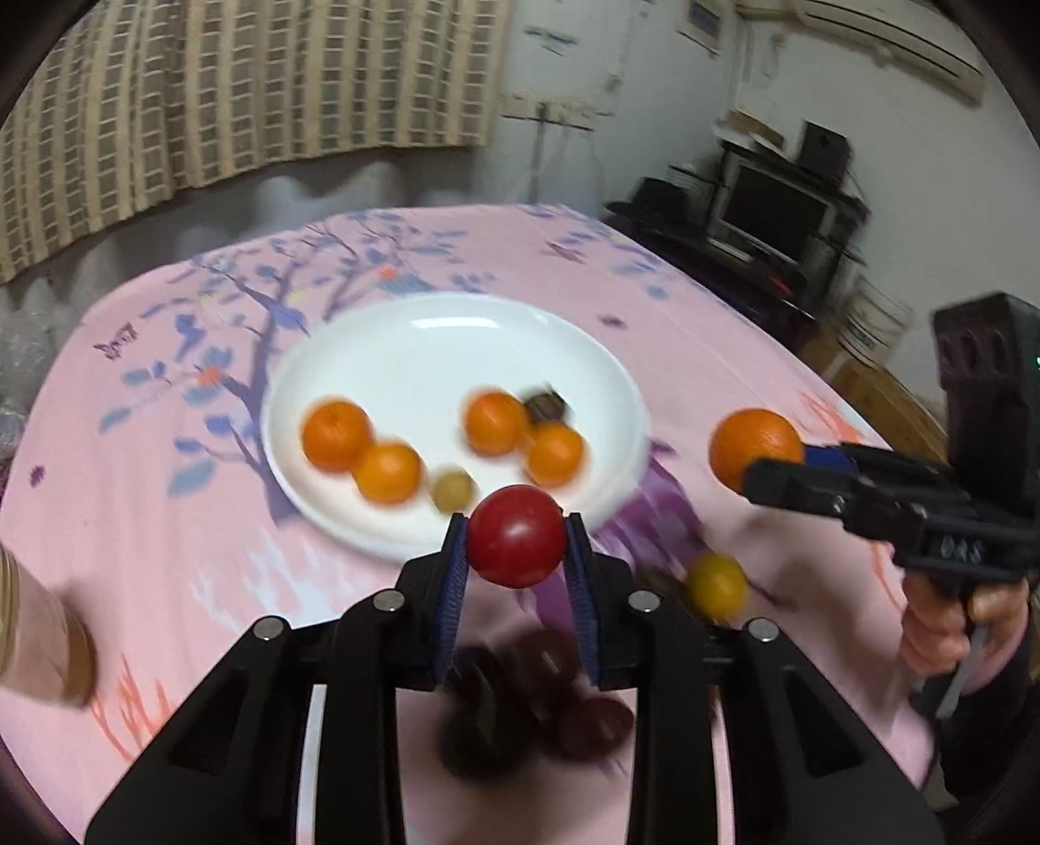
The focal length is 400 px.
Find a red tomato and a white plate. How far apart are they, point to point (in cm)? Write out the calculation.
Red tomato: pixel (516, 536), depth ≈ 10.5 cm
White plate: pixel (455, 338), depth ≈ 33.6 cm
Gap in the image plane ≈ 11.8 cm
Depth gap = 33.6 - 10.5 = 23.1 cm
Total distance = √(gap in the image plane² + depth gap²) = √(11.8² + 23.1²) = 25.9 cm
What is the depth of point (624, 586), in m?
0.086
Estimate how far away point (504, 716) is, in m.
0.137
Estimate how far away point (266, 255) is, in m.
0.434
